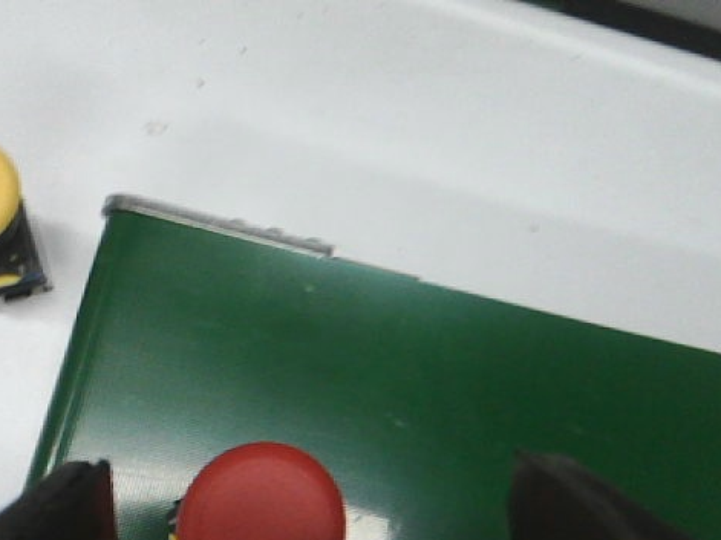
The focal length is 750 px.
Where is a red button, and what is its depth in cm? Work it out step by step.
Position in the image: (259, 520)
Opposite edges: (176, 530), (345, 530)
Apparent size = 345 - 176 = 169 px
Real size ≈ 3.4 cm
Depth = focal length · real size / apparent size = 750 · 3.4 / 169 = 15.1 cm
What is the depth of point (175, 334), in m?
0.249
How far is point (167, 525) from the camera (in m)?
0.236
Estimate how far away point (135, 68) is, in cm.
34.5
